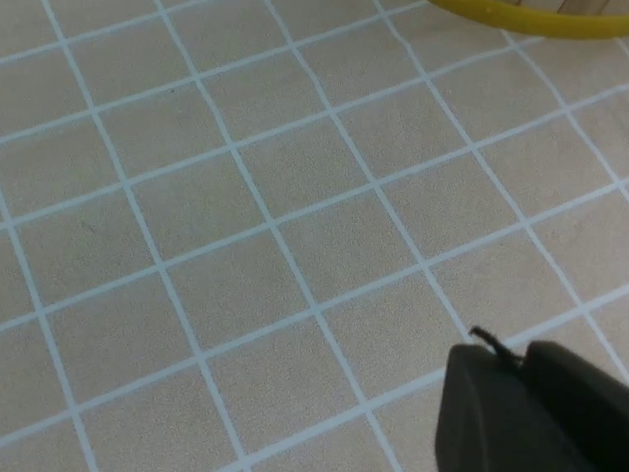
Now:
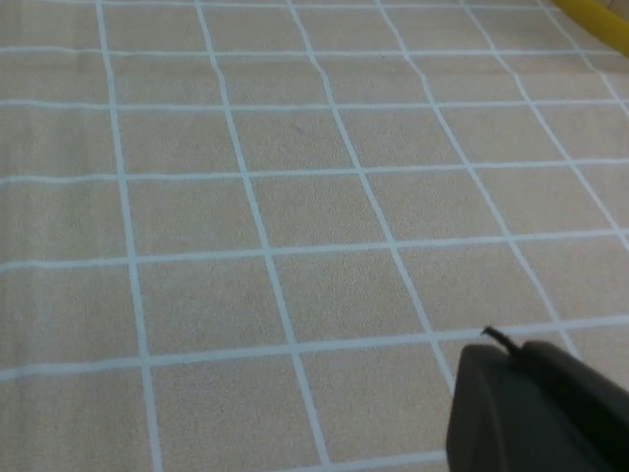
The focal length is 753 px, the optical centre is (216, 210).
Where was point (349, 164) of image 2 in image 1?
[149, 262]
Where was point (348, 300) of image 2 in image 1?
[160, 445]
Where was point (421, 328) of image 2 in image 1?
[233, 456]
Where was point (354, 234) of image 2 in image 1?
[160, 357]
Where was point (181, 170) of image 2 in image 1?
out of view
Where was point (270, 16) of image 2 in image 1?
[41, 67]
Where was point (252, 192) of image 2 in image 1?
[50, 336]
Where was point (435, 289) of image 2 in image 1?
[245, 401]
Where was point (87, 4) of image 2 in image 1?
out of view
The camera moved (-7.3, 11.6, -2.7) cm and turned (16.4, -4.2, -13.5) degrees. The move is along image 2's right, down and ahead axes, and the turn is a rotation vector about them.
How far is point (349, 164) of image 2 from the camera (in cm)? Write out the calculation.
Match in image 1: (149, 262)
Lens distortion: small
With the camera's turn undone = (149, 262) rotated by (-16.4, 4.2, 13.5) degrees = (165, 475)
Disparity in y = 475 - 164 = 311 px
Pixels from centre = 475 - 210 = 265 px
Depth = (focal length · move down - pixels from centre · move ahead) / disparity = (753 · 11.6 - 265 · (-2.7)) / 311 = (8734.8 - (-715.5)) / 311 = 9450.3 / 311 = 30.4 cm
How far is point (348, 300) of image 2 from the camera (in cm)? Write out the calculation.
Match in image 1: (160, 445)
Lens distortion: small
With the camera's turn undone = (160, 445) rotated by (-16.4, 4.2, 13.5) degrees = (123, 691)
Disparity in y = 691 - 300 = 391 px
Pixels from centre = 691 - 210 = 481 px
Depth = (focal length · move down - pixels from centre · move ahead) / disparity = (753 · 11.6 - 481 · (-2.7)) / 391 = (8734.8 - (-1298.7)) / 391 = 10033.5 / 391 = 25.7 cm
